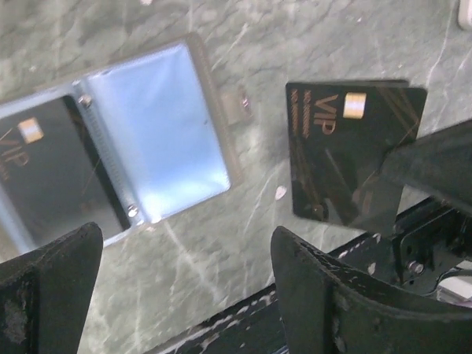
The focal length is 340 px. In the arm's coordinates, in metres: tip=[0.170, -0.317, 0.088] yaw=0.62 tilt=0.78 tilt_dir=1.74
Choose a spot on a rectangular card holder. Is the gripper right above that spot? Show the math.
Rectangular card holder: pixel (136, 110)
Where the gripper would land: (146, 197)
Offset right in the image ~ -0.005 m
Offset up in the image ~ 0.053 m
Image right, in the arm's axes = (cos(yaw), sin(yaw)) = (cos(0.62), sin(0.62)) = (0.814, 0.581)
Image up, in the arm's axes = (-sin(yaw), cos(yaw)) = (-0.581, 0.814)
Move = offset right * image right + offset up * image up = -0.005 * (0.814, 0.581) + 0.053 * (-0.581, 0.814) = (-0.035, 0.040) m
Target = tip + move = (0.170, -0.317) + (-0.035, 0.040) = (0.135, -0.277) m
Distance to move = sqrt((-0.035)**2 + 0.040**2) = 0.053 m
Lined up (within 0.02 m)? 0.053 >= 0.02, so no
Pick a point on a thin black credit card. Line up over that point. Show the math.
Thin black credit card: pixel (353, 118)
Where the gripper would land: (146, 197)
Offset right in the image ~ 0.080 m
Offset up in the image ~ 0.048 m
Image right, in the arm's axes = (cos(yaw), sin(yaw)) = (cos(0.62), sin(0.62)) = (0.814, 0.581)
Image up, in the arm's axes = (-sin(yaw), cos(yaw)) = (-0.581, 0.814)
Move = offset right * image right + offset up * image up = 0.080 * (0.814, 0.581) + 0.048 * (-0.581, 0.814) = (0.037, 0.086) m
Target = tip + move = (0.170, -0.317) + (0.037, 0.086) = (0.207, -0.231) m
Distance to move = sqrt(0.037**2 + 0.086**2) = 0.094 m
Already lined up (within 0.02 m)? 0.094 >= 0.02, so no
